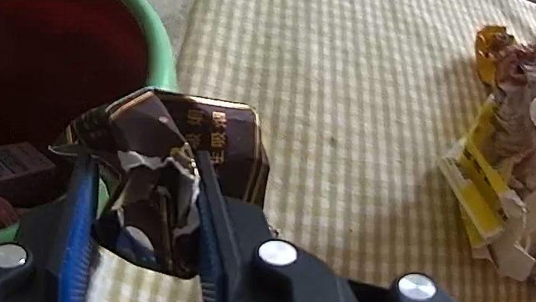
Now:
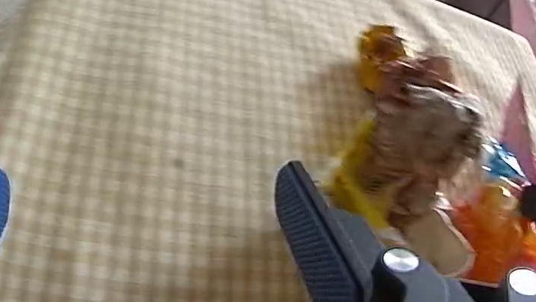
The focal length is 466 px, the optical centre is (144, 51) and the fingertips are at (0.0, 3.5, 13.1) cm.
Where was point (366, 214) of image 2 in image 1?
[494, 184]
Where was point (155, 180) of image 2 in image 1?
[314, 156]
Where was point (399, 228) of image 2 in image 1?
[521, 198]
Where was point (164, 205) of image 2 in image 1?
[323, 177]
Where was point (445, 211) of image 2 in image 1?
out of view
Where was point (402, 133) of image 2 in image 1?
[520, 108]
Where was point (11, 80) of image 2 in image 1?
[185, 70]
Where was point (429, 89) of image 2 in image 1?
out of view
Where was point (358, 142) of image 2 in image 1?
[482, 121]
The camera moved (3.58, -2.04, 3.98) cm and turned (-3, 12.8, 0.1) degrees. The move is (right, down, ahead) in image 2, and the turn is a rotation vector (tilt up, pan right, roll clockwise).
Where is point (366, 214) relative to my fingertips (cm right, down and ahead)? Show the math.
Same point in image 1: (494, 184)
Lens distortion: too large to triangulate
Estimated depth ≈ 20.3 cm
Right of the camera ≈ 11.0 cm
Down from the camera ≈ 8.1 cm
Offset = (right, down, depth) - fingertips = (11.0, 8.1, 20.3) - (0.0, 3.5, 13.1) = (11.0, 4.6, 7.2) cm
Between the fingers? no
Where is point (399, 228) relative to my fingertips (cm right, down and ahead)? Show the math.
Same point in image 1: (521, 198)
Lens distortion: too large to triangulate
Estimated depth ≈ 22.5 cm
Right of the camera ≈ 14.7 cm
Down from the camera ≈ 10.2 cm
Offset = (right, down, depth) - fingertips = (14.7, 10.2, 22.5) - (0.0, 3.5, 13.1) = (14.7, 6.7, 9.4) cm
Between the fingers? no
